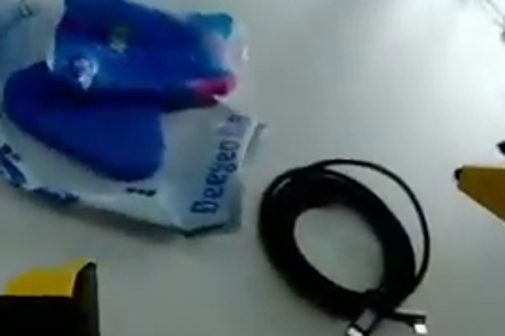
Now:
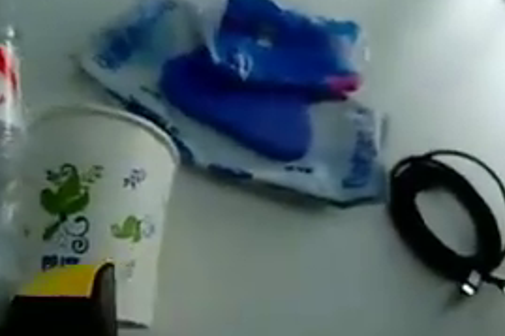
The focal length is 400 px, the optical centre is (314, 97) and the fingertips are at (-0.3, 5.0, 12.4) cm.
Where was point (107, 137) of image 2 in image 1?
out of view
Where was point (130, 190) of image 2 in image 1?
out of view
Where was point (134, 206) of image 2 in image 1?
out of view
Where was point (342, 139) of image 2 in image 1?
[201, 154]
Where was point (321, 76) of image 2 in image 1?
[183, 79]
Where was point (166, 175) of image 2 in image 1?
out of view
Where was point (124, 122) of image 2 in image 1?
out of view
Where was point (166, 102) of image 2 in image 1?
[5, 119]
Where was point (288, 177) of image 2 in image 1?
[124, 201]
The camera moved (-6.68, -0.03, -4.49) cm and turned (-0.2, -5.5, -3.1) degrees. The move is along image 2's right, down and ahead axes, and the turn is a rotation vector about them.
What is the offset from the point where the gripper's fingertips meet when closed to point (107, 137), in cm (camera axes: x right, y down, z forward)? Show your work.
Same point in image 1: out of view, so can't triangulate
Depth ≈ 14.2 cm
Right of the camera ≈ -8.1 cm
Down from the camera ≈ 1.6 cm
From the fingertips = (right, down, depth) − fingertips = (-8.1, 1.6, 14.2) − (-0.3, 5.0, 12.4) = (-7.8, -3.4, 1.8) cm
Would closing now pinch that exact spot? no
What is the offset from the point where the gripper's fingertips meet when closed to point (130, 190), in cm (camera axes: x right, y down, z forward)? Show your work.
Same point in image 1: out of view, so can't triangulate
Depth ≈ 13.8 cm
Right of the camera ≈ -7.0 cm
Down from the camera ≈ 3.5 cm
From the fingertips = (right, down, depth) − fingertips = (-7.0, 3.5, 13.8) − (-0.3, 5.0, 12.4) = (-6.7, -1.5, 1.4) cm
Would closing now pinch that exact spot? no
